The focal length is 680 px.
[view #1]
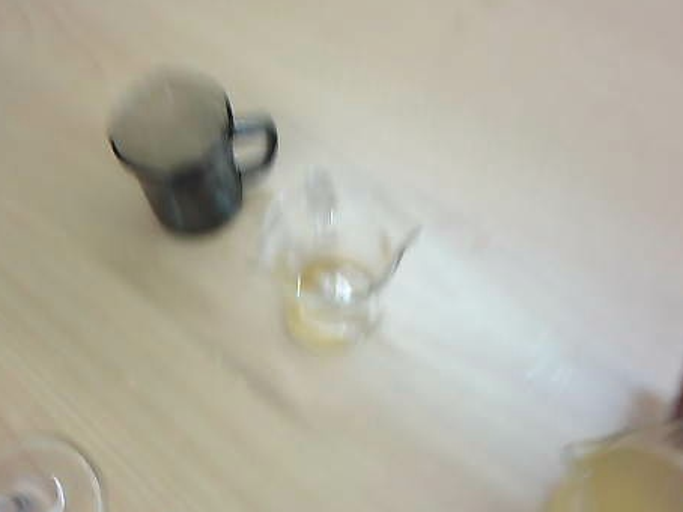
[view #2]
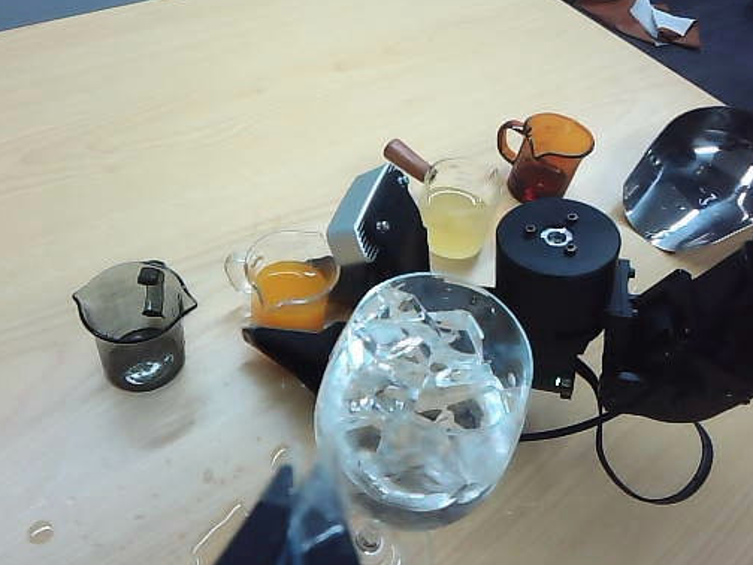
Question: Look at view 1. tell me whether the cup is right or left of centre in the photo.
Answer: Left

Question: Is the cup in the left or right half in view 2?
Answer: Right

